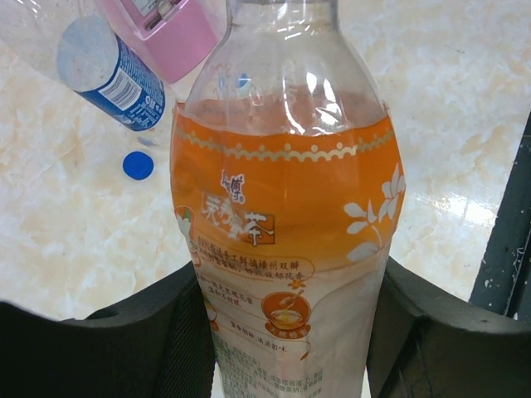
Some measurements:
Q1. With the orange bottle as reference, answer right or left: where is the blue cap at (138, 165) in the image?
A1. left

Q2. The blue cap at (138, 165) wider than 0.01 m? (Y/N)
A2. Y

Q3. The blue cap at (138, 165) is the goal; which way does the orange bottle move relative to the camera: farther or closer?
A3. farther

